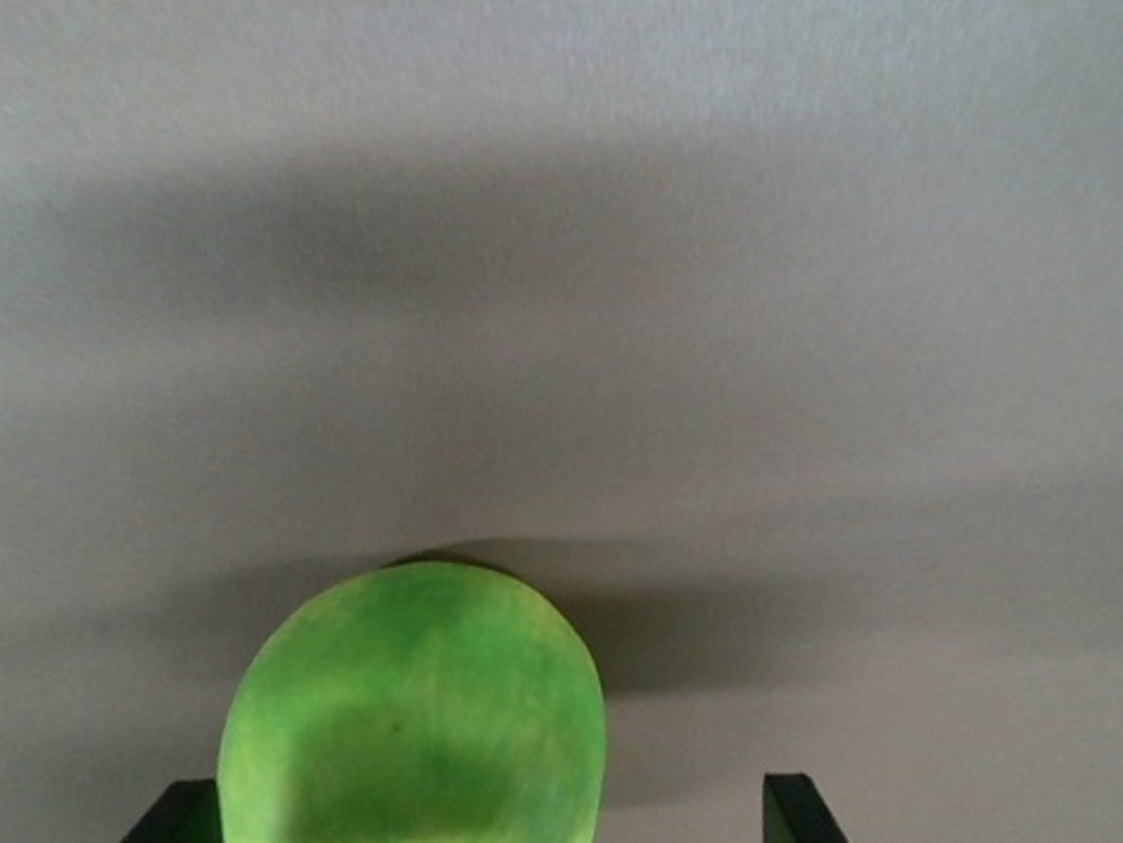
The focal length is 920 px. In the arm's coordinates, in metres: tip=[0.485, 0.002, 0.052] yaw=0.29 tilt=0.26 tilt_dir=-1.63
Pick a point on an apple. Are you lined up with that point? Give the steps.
Apple: at (414, 763)
Going straight down, the gripper lands at: (493, 794)
Offset right in the image ~ -0.014 m
Offset up in the image ~ 0.007 m
Image right, in the arm's axes = (cos(yaw), sin(yaw)) = (cos(0.29), sin(0.29)) = (0.958, 0.286)
Image up, in the arm's axes = (-sin(yaw), cos(yaw)) = (-0.286, 0.958)
Move = offset right * image right + offset up * image up = -0.014 * (0.958, 0.286) + 0.007 * (-0.286, 0.958) = (-0.015, 0.003) m
Target = tip + move = (0.485, 0.002) + (-0.015, 0.003) = (0.470, 0.005) m
Length of the move = sqrt((-0.015)**2 + 0.003**2) = 0.015 m
Lined up (within 0.02 m)? 0.015 < 0.02, so yes
